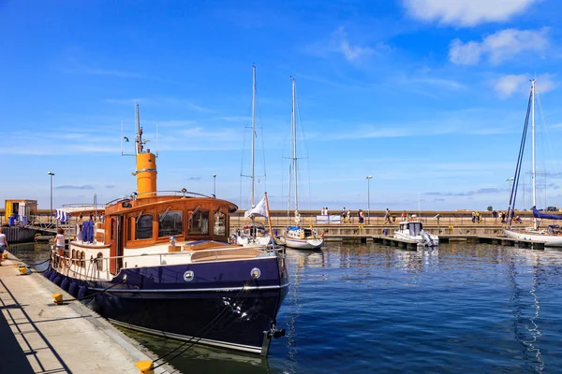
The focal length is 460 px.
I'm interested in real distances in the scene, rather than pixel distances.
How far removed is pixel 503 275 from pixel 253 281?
2118cm

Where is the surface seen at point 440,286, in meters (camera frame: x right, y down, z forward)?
(8.26, 5.16, 23.81)

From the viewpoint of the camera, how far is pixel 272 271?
1212 cm

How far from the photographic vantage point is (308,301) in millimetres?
20297

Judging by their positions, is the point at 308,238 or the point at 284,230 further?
the point at 284,230

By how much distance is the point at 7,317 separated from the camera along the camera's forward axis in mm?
12266

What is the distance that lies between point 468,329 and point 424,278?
11.5 m

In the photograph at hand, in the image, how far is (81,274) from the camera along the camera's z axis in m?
17.6

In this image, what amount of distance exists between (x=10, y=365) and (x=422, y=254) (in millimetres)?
36285

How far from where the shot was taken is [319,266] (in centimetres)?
3231

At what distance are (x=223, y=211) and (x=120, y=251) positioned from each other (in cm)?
366

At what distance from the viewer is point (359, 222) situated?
63.8 metres

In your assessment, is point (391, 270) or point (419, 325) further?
point (391, 270)

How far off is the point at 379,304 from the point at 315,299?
2.91 metres

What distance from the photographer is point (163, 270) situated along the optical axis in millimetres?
12844

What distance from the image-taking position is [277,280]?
476 inches

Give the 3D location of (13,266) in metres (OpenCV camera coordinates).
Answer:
(-13.61, 4.08, 23.42)

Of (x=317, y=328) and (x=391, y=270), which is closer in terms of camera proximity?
(x=317, y=328)

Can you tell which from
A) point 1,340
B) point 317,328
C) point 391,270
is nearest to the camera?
point 1,340

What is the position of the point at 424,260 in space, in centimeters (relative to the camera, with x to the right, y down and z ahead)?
(1125, 576, 3603)

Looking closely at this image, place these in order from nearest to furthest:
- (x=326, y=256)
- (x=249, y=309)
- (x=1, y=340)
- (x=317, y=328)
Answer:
(x=1, y=340), (x=249, y=309), (x=317, y=328), (x=326, y=256)

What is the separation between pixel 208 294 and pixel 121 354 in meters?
3.20

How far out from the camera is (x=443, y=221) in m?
67.9
